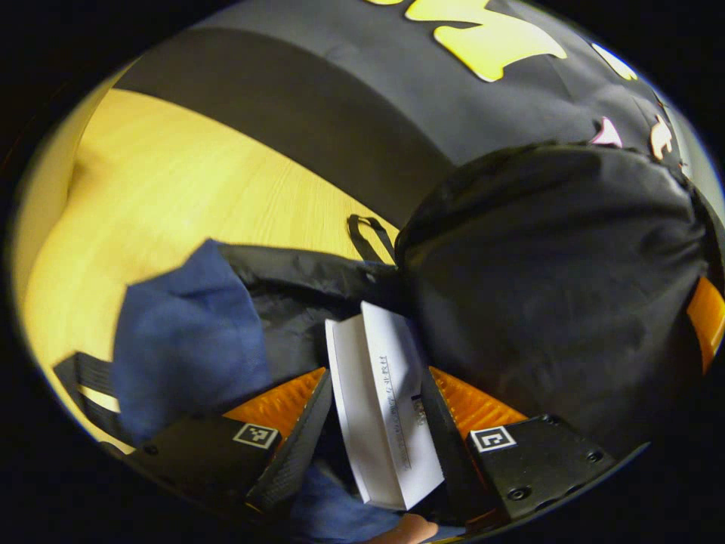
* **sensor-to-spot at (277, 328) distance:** 151 mm
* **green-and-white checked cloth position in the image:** not in view
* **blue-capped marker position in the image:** not found
